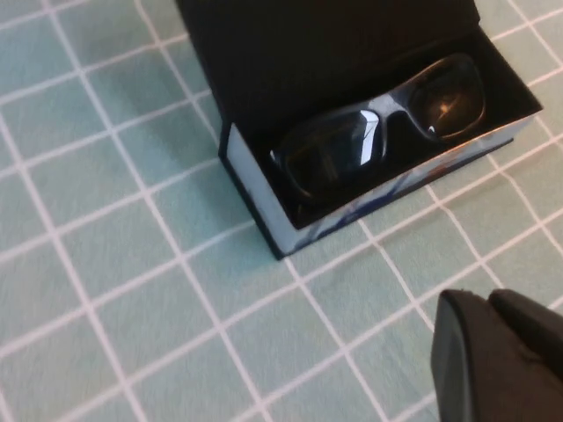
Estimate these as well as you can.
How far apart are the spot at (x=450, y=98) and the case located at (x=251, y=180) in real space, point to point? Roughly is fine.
12 cm.
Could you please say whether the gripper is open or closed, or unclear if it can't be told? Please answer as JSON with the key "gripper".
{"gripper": "unclear"}
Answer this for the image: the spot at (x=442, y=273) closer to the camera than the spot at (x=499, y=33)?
Yep.
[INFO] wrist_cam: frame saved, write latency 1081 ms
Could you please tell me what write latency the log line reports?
The reported write latency is 1081 ms.
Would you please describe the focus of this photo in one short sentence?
The photo is somewhat soft and slightly blurry.
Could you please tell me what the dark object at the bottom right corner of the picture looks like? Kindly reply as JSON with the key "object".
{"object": "dark gripper finger or jaw"}
